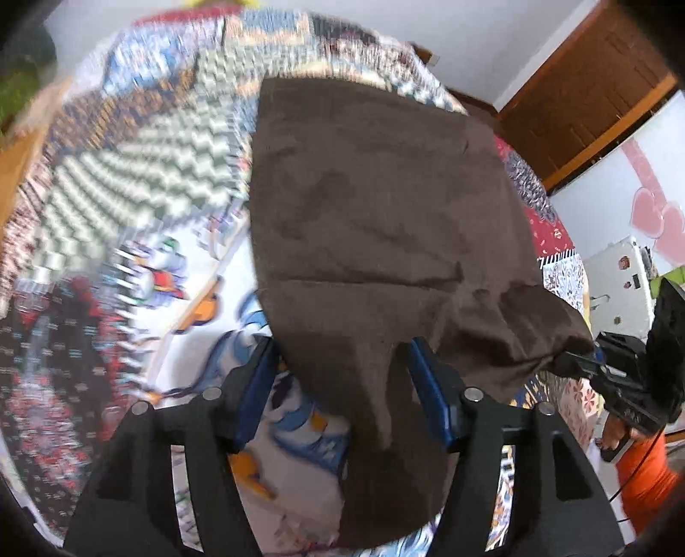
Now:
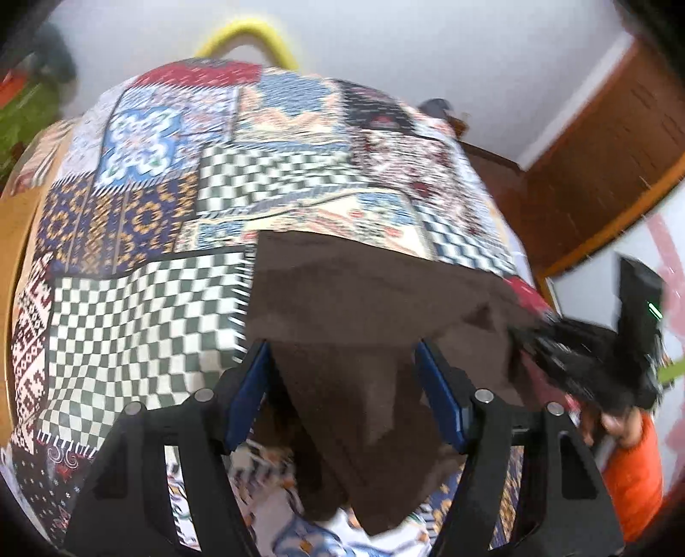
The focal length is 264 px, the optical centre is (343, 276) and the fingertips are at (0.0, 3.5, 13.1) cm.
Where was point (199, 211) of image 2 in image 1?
[198, 90]
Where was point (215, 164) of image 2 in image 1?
[211, 59]
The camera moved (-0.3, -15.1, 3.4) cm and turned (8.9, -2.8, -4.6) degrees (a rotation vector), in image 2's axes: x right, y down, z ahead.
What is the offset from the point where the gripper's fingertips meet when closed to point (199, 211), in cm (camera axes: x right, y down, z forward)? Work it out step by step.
Match in image 1: (198, 90)
Lens distortion: too large to triangulate
Depth by eye ~ 25.5 cm
Right of the camera ~ -16.0 cm
Down from the camera ~ -7.3 cm
From the fingertips = (right, down, depth) - fingertips = (-16.0, -7.3, 25.5) - (0.0, 3.5, 13.1) = (-16.0, -10.8, 12.4) cm
Would the fingertips close on that exact spot? no
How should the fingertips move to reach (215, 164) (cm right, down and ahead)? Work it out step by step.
Match in image 1: (211, 59)
Lens distortion: too large to triangulate
Depth by eye ~ 26.5 cm
Right of the camera ~ -15.1 cm
Down from the camera ~ -13.3 cm
From the fingertips = (right, down, depth) - fingertips = (-15.1, -13.3, 26.5) - (0.0, 3.5, 13.1) = (-15.1, -16.8, 13.4) cm
Would the fingertips close on that exact spot? no
